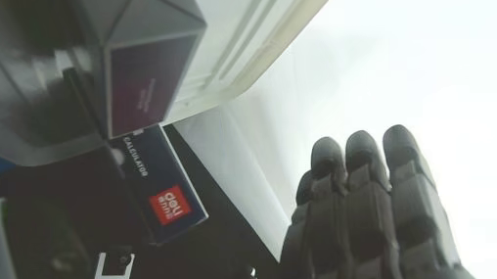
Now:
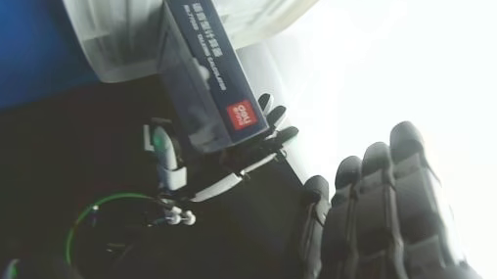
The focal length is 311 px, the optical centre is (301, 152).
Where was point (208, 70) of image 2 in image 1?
[124, 154]
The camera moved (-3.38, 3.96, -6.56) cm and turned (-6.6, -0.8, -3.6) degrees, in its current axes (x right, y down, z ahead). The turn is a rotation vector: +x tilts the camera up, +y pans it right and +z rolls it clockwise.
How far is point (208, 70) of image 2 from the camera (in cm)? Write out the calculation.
In image 1: (124, 154)
Lens distortion: small
Without the rotation = (124, 154) rotated by (6.6, 0.8, 3.6) degrees = (130, 107)
Shift in x = 130 - 208 = -78 px
Pixels from centre = 130 - 301 = -171 px
Depth = (focal length * move right - pixels from centre * move ahead) / shift = (311 * (-3.38) - (-171) * (-6.56)) / (-78) = (-1051.18 - 1121.76) / (-78) = -2172.94 / (-78) = 27.9 cm
